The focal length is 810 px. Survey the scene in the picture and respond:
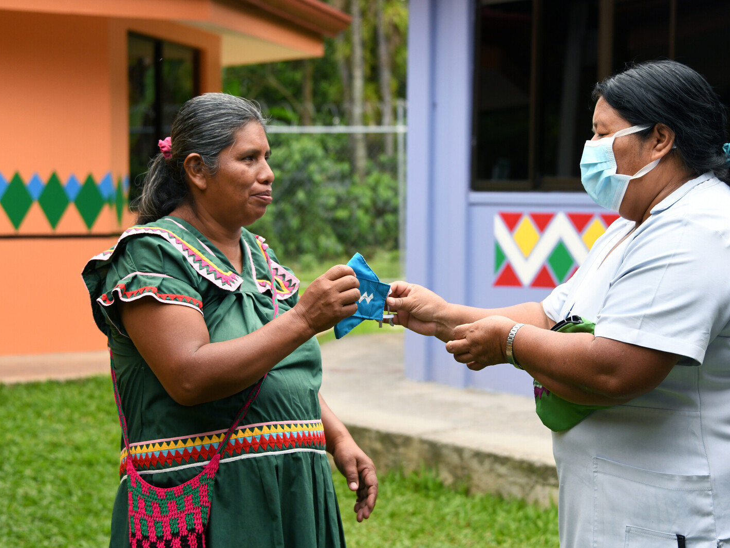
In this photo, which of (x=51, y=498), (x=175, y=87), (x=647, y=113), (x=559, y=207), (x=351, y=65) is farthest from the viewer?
(x=351, y=65)

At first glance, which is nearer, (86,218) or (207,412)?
(207,412)

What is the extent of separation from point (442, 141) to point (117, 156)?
146 inches

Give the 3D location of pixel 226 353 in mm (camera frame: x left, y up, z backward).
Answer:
(349, -200, -2047)

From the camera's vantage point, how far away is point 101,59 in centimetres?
796

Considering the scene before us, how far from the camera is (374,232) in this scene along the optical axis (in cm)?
1441

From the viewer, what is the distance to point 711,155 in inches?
78.9

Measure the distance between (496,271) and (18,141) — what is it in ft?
15.4

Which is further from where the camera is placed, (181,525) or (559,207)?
(559,207)

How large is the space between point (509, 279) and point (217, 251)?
3.87m

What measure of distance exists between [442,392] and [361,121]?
496 inches

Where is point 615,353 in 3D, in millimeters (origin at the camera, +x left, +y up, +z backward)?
(-573, -183, -1838)

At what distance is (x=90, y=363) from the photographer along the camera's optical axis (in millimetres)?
7701

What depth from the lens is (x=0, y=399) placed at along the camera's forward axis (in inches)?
257

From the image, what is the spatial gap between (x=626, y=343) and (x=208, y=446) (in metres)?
1.12

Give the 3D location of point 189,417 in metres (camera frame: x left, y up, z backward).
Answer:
(0.47, -0.38, -2.16)

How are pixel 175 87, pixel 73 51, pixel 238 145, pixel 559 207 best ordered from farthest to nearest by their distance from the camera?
pixel 175 87, pixel 73 51, pixel 559 207, pixel 238 145

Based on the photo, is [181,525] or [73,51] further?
[73,51]

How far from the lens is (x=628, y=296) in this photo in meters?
1.85

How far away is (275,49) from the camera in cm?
986

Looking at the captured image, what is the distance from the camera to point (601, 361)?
1855 mm

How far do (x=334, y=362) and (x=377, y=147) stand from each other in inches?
414

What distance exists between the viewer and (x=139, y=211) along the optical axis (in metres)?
2.45
